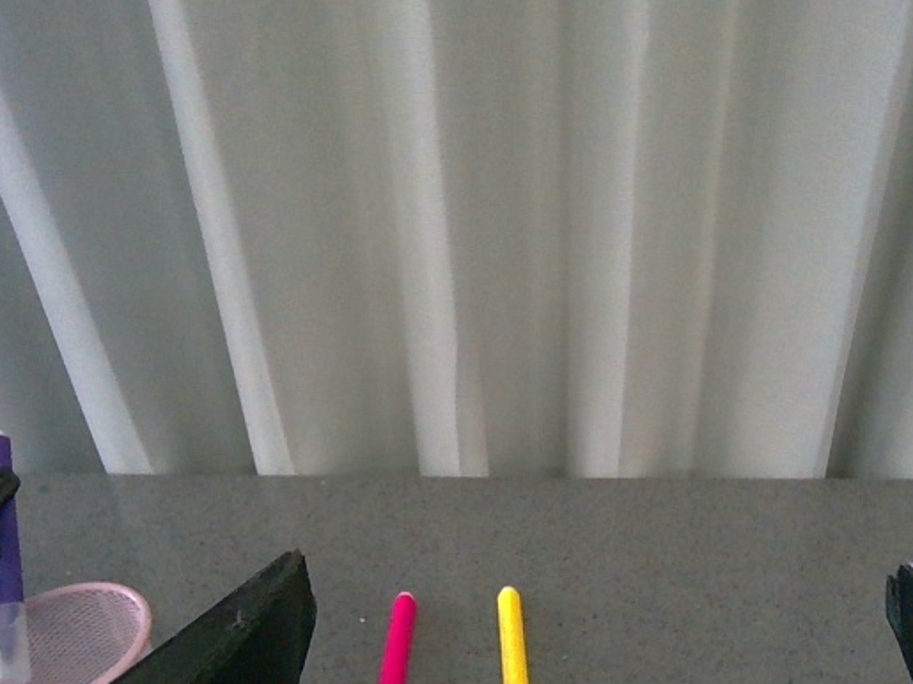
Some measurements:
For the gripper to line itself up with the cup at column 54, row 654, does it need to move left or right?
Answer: left
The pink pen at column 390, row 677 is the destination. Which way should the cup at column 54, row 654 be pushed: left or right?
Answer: right
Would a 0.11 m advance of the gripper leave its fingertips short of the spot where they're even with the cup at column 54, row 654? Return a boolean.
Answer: true
